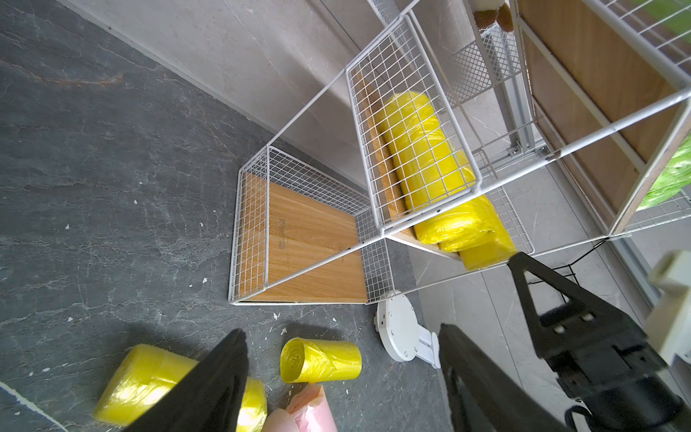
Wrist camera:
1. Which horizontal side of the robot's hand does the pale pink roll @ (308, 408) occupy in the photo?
Left
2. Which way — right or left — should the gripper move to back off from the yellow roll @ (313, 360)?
Right
